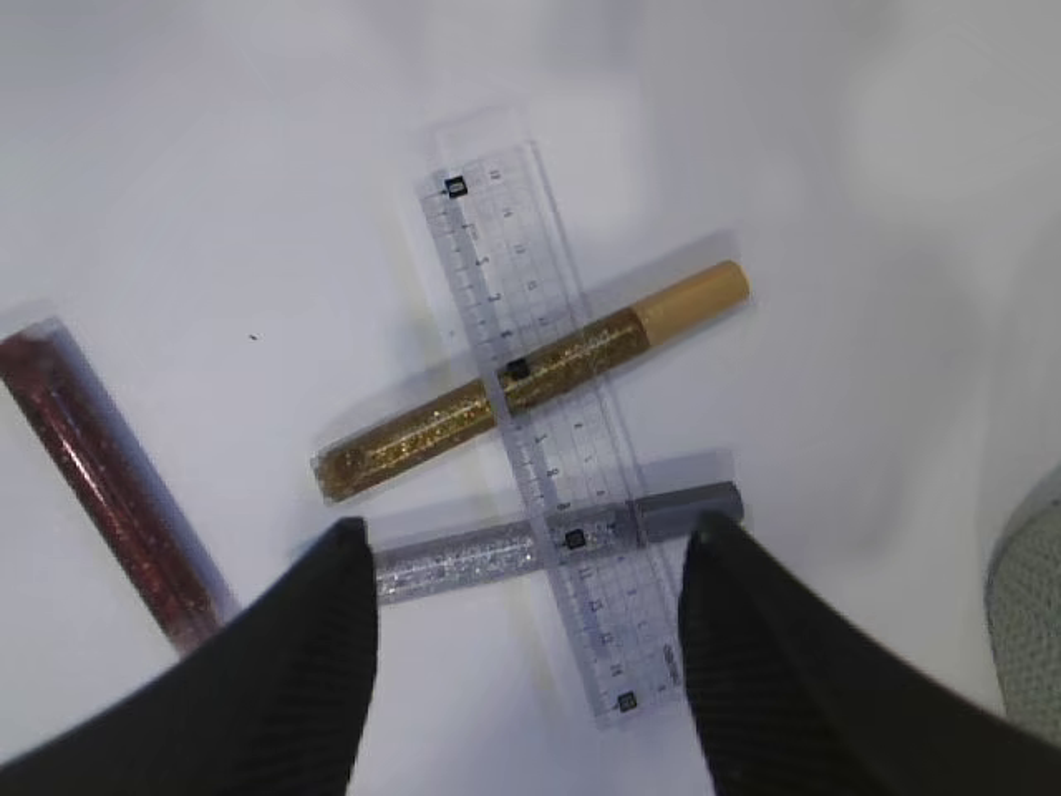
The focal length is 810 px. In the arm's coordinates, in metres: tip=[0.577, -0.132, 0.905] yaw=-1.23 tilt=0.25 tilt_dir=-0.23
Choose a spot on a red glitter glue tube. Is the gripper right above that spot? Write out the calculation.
Red glitter glue tube: at (63, 402)
Where the gripper would land: (463, 373)
Offset right in the picture ≈ -0.102 m
Offset up in the picture ≈ -0.003 m
Picture right, in the arm's axes = (cos(yaw), sin(yaw)) = (cos(-1.23), sin(-1.23)) = (0.334, -0.942)
Picture up, in the arm's axes = (-sin(yaw), cos(yaw)) = (0.942, 0.334)
Move = offset right × picture right + offset up × picture up = -0.102 × (0.334, -0.942) + (-0.003) × (0.942, 0.334) = (-0.037, 0.095) m
Target = tip + move = (0.577, -0.132) + (-0.037, 0.095) = (0.540, -0.037) m
Distance to move = √((-0.037)² + 0.095²) = 0.102 m
Lined up (within 0.02 m)? 0.102 ≥ 0.02, so no
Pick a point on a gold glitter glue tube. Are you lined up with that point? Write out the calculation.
Gold glitter glue tube: at (358, 463)
Where the gripper would land: (463, 373)
Offset right in the picture ≈ -0.029 m
Offset up in the picture ≈ -0.023 m
Picture right, in the arm's axes = (cos(yaw), sin(yaw)) = (cos(-1.23), sin(-1.23)) = (0.334, -0.942)
Picture up, in the arm's axes = (-sin(yaw), cos(yaw)) = (0.942, 0.334)
Move = offset right × picture right + offset up × picture up = -0.029 × (0.334, -0.942) + (-0.023) × (0.942, 0.334) = (-0.031, 0.020) m
Target = tip + move = (0.577, -0.132) + (-0.031, 0.020) = (0.546, -0.112) m
Distance to move = √((-0.031)² + 0.020²) = 0.037 m
Lined up (within 0.02 m)? 0.037 ≥ 0.02, so no
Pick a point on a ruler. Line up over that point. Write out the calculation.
Ruler: at (488, 203)
Where the gripper would land: (463, 373)
Offset right in the picture ≈ 0.008 m
Offset up in the picture ≈ 0.047 m
Picture right, in the arm's axes = (cos(yaw), sin(yaw)) = (cos(-1.23), sin(-1.23)) = (0.334, -0.942)
Picture up, in the arm's axes = (-sin(yaw), cos(yaw)) = (0.942, 0.334)
Move = offset right × picture right + offset up × picture up = 0.008 × (0.334, -0.942) + 0.047 × (0.942, 0.334) = (0.047, 0.008) m
Target = tip + move = (0.577, -0.132) + (0.047, 0.008) = (0.624, -0.124) m
Distance to move = √(0.047² + 0.008²) = 0.048 m
Lined up to begin with (within 0.02 m)? 0.048 ≥ 0.02, so no
